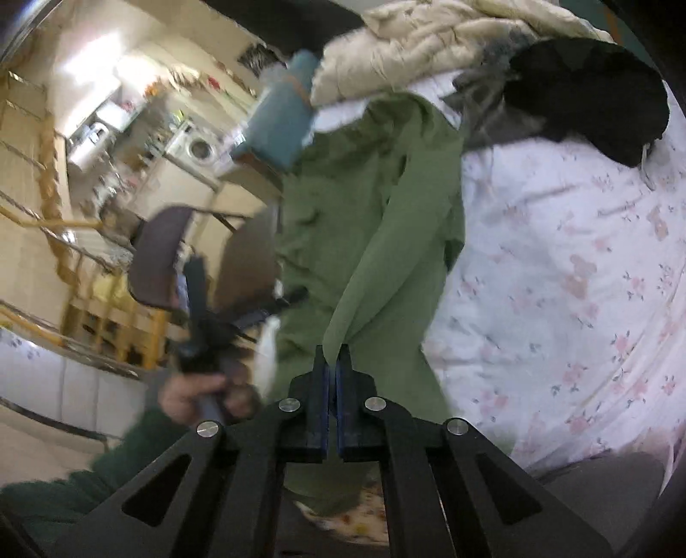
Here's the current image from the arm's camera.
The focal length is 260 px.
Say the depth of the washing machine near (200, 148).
Somewhere near 238.7 cm.
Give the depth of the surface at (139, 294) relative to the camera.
It's 70.4 cm away.
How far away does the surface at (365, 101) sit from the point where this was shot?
It's roughly 75.1 cm from the lens.
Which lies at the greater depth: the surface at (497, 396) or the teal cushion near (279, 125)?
The farther one is the teal cushion near (279, 125).
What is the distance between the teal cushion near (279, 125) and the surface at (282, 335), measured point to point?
roughly 61.3 cm
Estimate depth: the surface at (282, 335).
That's 46.3 cm.
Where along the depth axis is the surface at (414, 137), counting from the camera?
Close to 49.1 cm.
